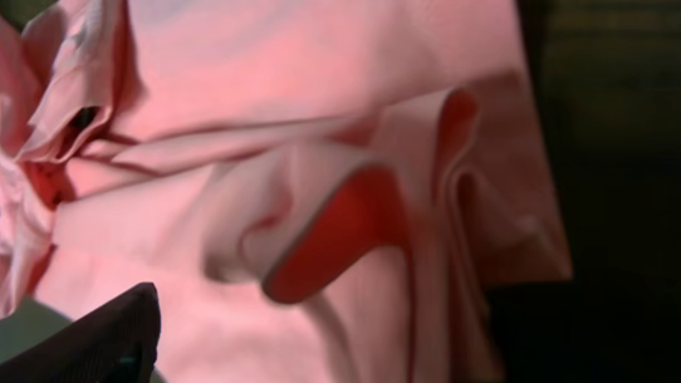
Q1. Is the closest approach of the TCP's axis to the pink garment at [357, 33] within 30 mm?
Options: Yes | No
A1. No

